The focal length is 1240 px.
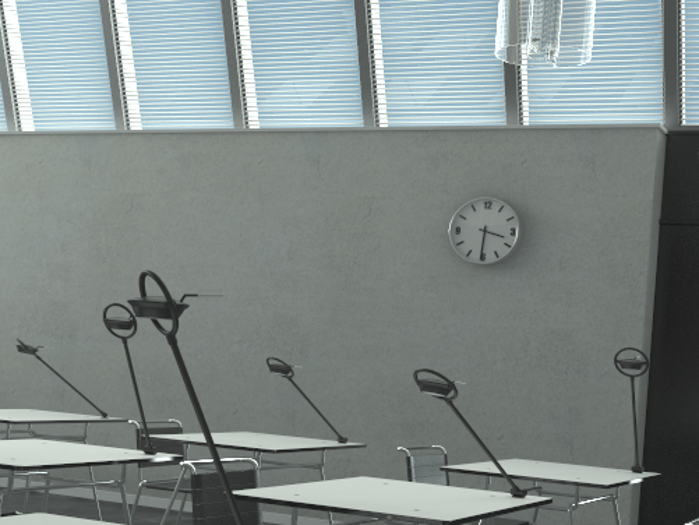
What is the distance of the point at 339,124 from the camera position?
8.18 meters

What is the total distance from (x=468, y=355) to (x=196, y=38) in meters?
2.99

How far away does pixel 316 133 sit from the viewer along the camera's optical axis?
8.04 meters

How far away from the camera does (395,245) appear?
7.67 m

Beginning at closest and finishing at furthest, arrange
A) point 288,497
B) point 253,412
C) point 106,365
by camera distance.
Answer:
1. point 288,497
2. point 253,412
3. point 106,365

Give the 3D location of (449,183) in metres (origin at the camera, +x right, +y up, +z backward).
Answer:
(0.62, 0.48, -7.56)

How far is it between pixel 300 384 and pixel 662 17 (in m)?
3.14

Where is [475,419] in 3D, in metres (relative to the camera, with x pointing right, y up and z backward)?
(0.75, -0.93, -7.30)

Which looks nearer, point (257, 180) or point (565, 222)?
point (565, 222)

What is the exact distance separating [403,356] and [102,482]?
3263 millimetres

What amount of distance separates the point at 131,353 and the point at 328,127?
205 cm

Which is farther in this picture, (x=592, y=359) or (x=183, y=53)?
(x=183, y=53)

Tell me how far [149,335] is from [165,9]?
2251 millimetres

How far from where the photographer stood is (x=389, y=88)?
7.97m

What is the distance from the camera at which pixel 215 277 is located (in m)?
8.23

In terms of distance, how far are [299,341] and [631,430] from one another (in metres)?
2.20

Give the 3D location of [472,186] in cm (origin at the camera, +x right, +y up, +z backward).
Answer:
(75, 46, -749)

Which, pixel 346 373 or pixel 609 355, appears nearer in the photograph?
pixel 609 355

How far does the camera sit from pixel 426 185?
763 centimetres

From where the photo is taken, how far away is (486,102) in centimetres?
769

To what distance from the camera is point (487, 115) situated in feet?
25.4

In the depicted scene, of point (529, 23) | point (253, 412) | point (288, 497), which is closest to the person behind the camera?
point (288, 497)

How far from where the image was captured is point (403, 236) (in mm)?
7651
